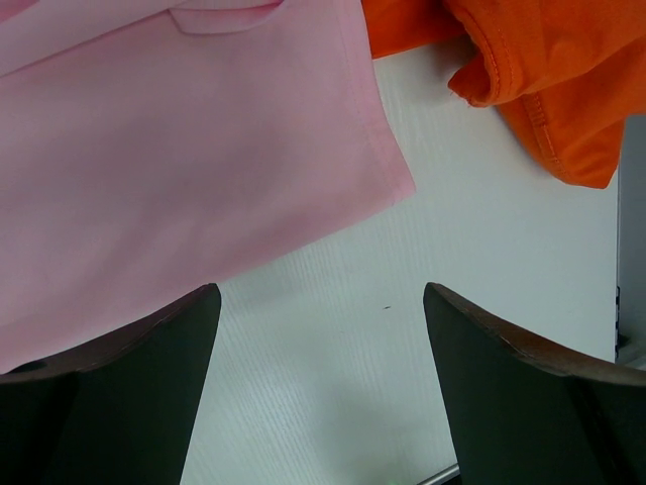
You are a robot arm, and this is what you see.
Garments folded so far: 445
Prompt: Of the pink cloth at (151, 152) and point (416, 329), which sits deeper in the scene? Answer in a sentence.
Response: It's point (416, 329).

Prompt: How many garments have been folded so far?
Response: 445 garments

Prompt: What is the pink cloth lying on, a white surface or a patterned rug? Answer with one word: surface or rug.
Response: Surface

Prompt: For this image, is the camera closer to the point at (545, 61) or not, when compared with point (167, 340)? Yes or no?
Response: no

Prompt: I want the one farther from the camera, point (12, 163) or point (100, 394). Tell me briefly.
Response: Farther: point (12, 163)

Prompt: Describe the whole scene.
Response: A smooth pink cloth and a bunched orange cloth lie on a white surface with a faint grain. Two dark gripper fingers reach in from the lower left and lower right. A grey area is visible along the right edge.

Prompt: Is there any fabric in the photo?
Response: Yes, there is fabric lying in view.

